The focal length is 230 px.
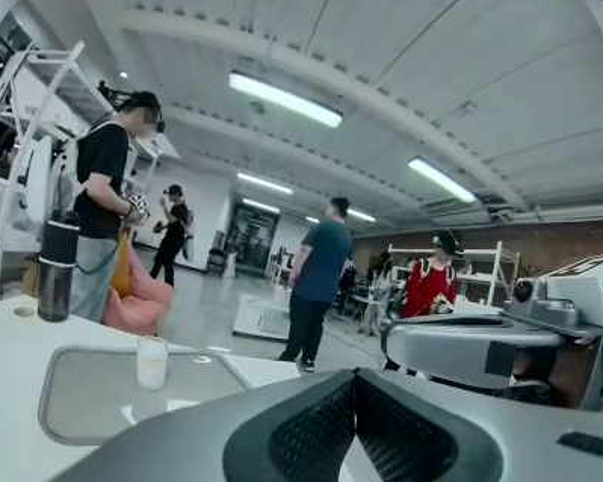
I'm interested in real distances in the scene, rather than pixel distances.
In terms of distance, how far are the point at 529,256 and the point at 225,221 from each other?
6000mm

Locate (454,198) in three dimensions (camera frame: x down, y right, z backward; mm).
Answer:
(-829, 2761, -3570)

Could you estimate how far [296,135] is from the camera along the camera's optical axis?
357.1cm

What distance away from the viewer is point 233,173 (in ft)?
17.102

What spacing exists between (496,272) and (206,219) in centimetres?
576.4

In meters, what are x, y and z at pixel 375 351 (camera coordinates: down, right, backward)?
(1.615, 1.024, -2.973)

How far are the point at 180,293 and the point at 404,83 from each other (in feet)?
14.046

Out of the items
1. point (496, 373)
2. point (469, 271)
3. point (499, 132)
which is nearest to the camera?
point (496, 373)

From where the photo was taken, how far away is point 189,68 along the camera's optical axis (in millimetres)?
2552

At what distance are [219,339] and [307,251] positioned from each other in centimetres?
148.6

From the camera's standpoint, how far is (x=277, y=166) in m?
4.907

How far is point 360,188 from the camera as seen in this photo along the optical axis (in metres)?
4.681

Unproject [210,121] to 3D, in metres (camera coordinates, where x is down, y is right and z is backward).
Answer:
(-1.994, -1.585, -3.677)

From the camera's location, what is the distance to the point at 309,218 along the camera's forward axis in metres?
5.164

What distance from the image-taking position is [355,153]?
3518 millimetres

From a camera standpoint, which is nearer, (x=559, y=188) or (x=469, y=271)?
(x=559, y=188)

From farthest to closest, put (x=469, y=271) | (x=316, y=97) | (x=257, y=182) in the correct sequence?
(x=257, y=182) > (x=469, y=271) > (x=316, y=97)

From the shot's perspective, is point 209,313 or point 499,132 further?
point 209,313

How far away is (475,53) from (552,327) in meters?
2.227

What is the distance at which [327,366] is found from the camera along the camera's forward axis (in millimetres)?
2315

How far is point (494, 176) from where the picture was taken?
7.965 feet

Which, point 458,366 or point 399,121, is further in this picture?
point 399,121

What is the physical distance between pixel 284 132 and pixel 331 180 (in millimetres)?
1505
